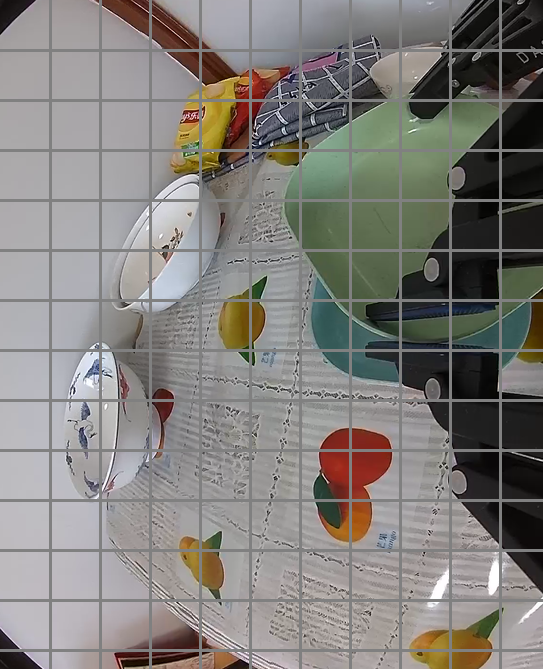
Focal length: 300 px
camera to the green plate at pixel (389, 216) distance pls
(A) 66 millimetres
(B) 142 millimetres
B
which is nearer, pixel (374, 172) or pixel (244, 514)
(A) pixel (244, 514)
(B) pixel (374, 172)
B
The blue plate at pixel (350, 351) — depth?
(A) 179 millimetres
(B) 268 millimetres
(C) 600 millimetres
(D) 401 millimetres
A
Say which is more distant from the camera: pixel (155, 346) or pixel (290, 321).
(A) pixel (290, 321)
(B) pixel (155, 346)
B
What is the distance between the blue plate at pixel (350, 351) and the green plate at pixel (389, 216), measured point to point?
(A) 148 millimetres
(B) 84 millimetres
B
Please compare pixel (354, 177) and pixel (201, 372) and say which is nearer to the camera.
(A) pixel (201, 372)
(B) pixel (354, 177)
B
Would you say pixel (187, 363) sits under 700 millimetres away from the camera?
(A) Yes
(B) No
A
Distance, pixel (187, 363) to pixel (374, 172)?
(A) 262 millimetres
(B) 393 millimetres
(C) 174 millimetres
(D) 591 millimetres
A
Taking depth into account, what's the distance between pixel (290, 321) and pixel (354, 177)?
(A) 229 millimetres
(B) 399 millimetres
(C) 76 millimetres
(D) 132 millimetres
D
